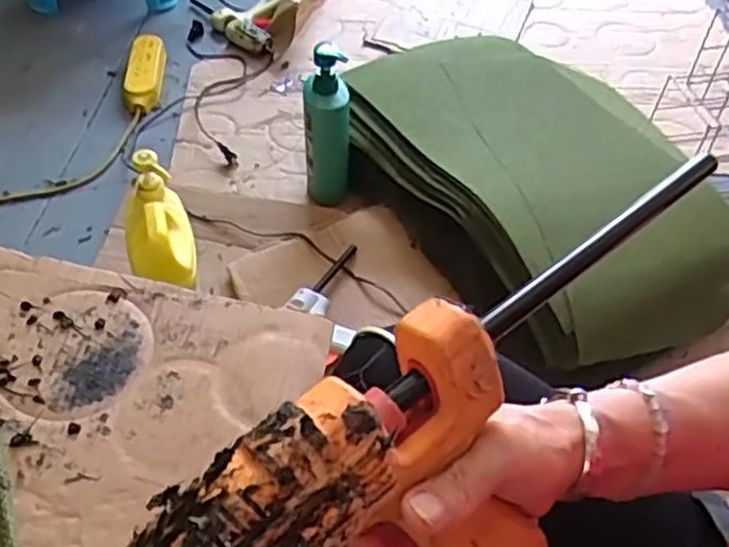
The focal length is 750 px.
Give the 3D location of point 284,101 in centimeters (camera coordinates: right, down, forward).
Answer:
(-14.3, -30.7, 134.0)

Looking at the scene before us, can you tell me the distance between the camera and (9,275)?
24.63 inches

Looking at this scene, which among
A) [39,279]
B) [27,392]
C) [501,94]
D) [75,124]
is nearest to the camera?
[27,392]

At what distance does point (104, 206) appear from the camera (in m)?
1.146

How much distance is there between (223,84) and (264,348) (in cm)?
88.5

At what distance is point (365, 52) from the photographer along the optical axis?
143.9 cm

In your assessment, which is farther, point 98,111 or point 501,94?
point 98,111

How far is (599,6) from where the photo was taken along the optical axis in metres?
1.619

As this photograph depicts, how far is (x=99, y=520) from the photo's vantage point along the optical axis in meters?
0.506

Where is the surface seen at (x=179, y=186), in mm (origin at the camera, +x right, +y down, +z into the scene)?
(-290, -136, 1177)

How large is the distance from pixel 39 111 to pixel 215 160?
34.5 centimetres

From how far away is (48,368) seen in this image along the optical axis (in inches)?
22.58

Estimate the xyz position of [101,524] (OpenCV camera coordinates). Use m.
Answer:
(-0.176, 0.169, 0.504)

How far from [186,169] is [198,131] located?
89 mm

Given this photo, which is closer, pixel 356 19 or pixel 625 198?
pixel 625 198

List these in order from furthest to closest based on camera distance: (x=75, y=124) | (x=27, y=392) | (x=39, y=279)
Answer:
(x=75, y=124)
(x=39, y=279)
(x=27, y=392)

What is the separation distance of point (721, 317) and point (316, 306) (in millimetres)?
567

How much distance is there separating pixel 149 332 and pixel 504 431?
37.5cm

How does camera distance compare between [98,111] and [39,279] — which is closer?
[39,279]

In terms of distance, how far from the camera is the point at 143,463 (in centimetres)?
53.2

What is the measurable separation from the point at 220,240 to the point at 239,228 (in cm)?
3.4

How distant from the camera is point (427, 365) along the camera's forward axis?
28.0 cm

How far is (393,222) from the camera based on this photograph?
1.109 meters
